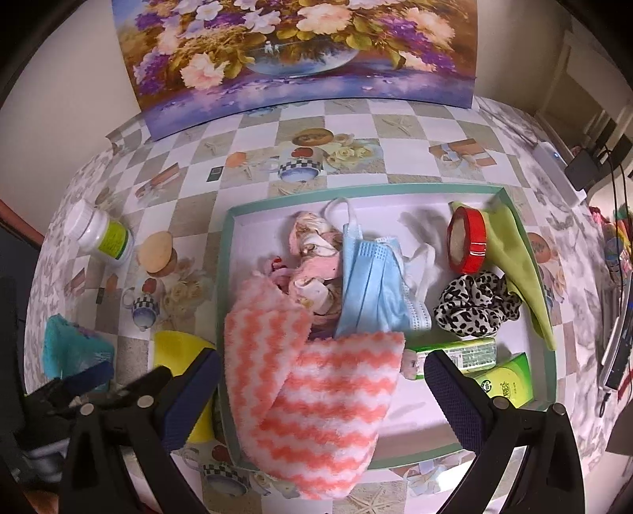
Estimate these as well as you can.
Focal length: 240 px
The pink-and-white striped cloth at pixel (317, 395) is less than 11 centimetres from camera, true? no
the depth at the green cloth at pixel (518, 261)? The green cloth at pixel (518, 261) sits about 15.2 centimetres away.
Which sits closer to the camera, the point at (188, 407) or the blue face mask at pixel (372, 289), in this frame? The point at (188, 407).
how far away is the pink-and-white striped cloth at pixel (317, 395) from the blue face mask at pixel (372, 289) Approximately 8.0 centimetres.
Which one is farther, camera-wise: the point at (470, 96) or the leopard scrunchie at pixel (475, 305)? I think the point at (470, 96).
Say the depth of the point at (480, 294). Somewhere near 16.2 centimetres.
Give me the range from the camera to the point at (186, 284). 22.7 centimetres.
